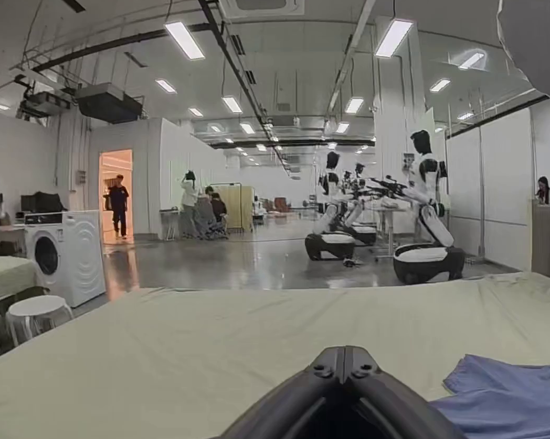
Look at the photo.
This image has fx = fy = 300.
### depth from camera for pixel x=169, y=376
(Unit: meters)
0.598 m

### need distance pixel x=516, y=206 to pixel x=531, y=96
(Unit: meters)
7.162 m

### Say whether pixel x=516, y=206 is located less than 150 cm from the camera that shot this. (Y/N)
N

